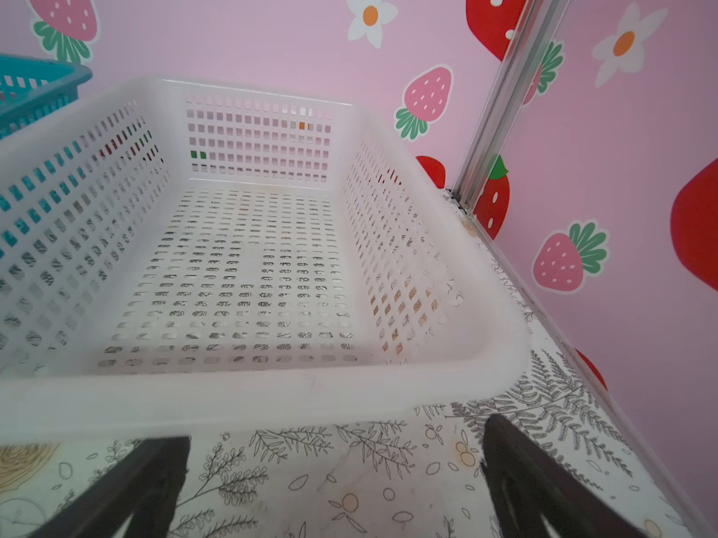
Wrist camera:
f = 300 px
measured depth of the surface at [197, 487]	0.155 m
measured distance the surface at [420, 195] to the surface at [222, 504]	0.203 m
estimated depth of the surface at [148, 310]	0.214 m
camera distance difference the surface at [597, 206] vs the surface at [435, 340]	0.155 m
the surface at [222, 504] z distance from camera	0.152 m
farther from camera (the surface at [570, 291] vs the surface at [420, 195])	the surface at [570, 291]
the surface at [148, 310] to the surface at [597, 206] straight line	0.416 m
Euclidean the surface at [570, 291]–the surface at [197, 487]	0.376 m
